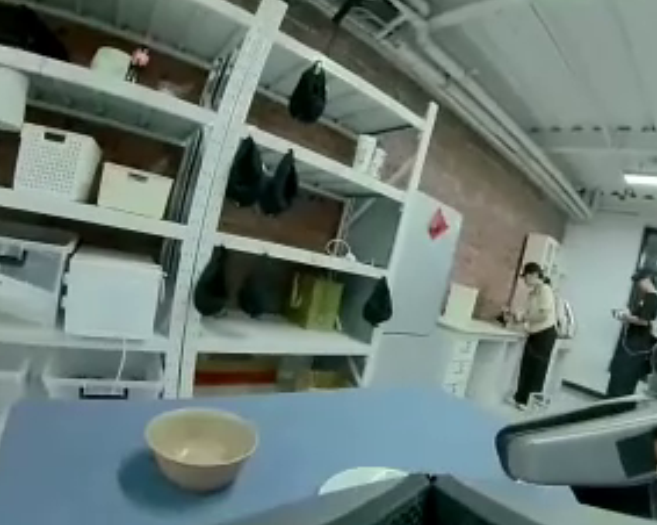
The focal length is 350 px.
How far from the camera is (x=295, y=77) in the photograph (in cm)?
171.8

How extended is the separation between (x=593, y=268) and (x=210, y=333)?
4.862 meters

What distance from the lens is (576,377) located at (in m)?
3.850

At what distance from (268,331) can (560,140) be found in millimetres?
3263

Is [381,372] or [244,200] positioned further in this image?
[381,372]

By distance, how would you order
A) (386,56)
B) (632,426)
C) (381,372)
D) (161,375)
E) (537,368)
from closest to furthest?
(632,426)
(161,375)
(381,372)
(386,56)
(537,368)

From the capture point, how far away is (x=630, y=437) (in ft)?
0.354

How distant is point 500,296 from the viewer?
3635 millimetres

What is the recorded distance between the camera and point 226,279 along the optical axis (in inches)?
54.09

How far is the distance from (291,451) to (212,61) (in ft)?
6.293

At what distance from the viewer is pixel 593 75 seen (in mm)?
2007

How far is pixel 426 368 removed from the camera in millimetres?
2213

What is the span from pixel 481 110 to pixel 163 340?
8.809 ft

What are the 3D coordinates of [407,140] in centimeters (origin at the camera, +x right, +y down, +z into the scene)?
(57.4, -95.5, 262.4)

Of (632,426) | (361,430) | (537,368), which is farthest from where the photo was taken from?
(537,368)

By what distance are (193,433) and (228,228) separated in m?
1.722

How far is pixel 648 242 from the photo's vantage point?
348.0 cm

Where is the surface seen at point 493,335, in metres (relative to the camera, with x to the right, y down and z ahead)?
(1.339, 0.594, 2.603)

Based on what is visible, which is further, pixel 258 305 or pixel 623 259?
pixel 623 259

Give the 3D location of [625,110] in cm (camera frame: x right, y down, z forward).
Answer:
(236.3, -139.5, 216.3)

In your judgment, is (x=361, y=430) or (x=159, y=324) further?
(x=159, y=324)

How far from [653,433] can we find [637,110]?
3340mm

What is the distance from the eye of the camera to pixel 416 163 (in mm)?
1831
